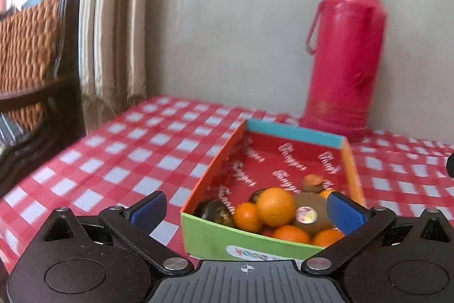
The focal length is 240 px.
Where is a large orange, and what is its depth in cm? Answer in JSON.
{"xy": [275, 204], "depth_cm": 21.9}
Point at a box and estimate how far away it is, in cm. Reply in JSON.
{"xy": [263, 154], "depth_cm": 40.3}
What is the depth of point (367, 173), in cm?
38.0
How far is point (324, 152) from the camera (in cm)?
38.1
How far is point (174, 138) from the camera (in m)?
0.424
